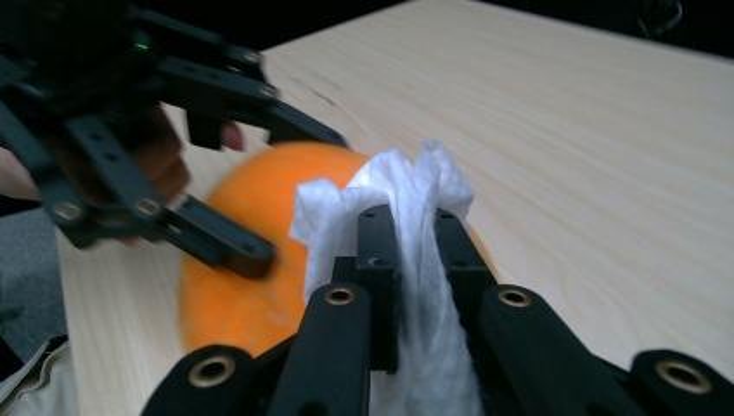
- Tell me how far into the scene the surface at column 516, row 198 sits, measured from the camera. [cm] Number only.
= 26.8
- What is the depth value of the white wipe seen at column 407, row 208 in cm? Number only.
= 9.7
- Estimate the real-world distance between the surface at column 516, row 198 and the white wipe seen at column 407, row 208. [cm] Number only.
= 19.7
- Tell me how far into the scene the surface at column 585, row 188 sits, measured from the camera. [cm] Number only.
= 26.9
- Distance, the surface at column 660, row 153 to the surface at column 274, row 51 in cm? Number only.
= 45.6
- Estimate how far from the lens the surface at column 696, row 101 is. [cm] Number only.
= 33.2
